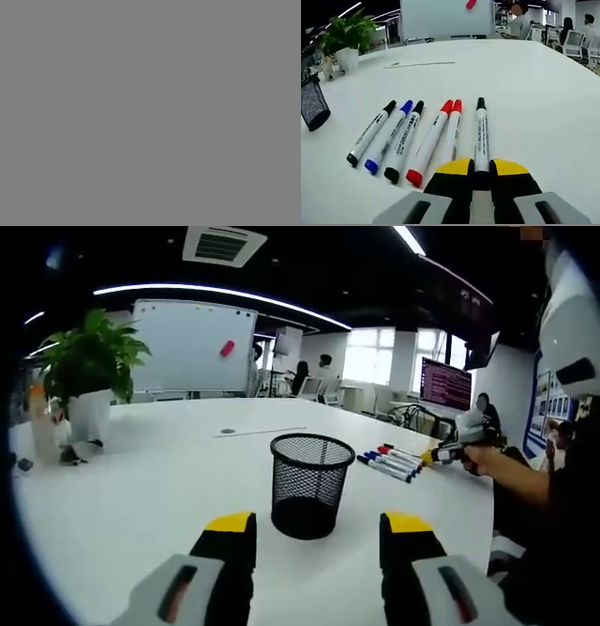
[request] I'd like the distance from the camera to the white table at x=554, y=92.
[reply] 208 mm.
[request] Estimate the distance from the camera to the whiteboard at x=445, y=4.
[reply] 1055 mm.
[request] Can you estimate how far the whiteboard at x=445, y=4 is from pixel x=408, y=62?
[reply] 963 mm.
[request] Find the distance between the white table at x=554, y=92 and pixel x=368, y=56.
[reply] 1184 mm.
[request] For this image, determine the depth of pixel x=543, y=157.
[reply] 116 mm.
